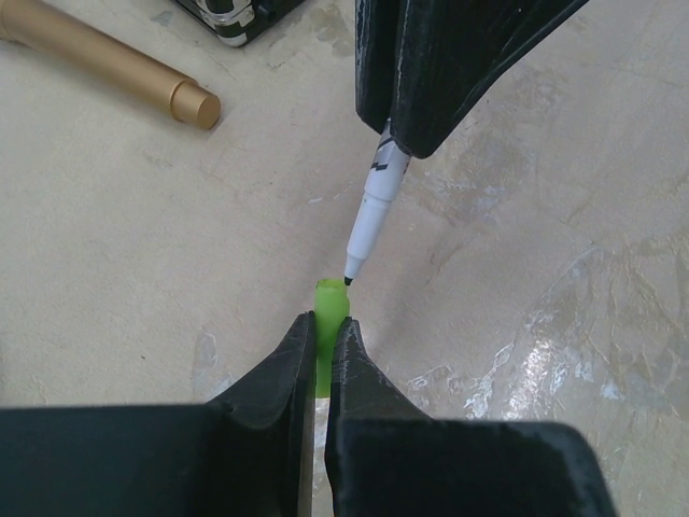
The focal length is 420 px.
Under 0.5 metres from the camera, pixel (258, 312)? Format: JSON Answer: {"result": true}
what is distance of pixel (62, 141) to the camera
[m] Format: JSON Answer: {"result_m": 0.299}
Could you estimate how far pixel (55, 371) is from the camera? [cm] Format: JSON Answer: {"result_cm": 24.2}
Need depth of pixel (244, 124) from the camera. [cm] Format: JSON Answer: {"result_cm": 29.6}
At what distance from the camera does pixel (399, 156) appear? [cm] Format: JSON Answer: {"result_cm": 11.5}
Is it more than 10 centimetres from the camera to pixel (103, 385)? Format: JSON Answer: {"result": true}
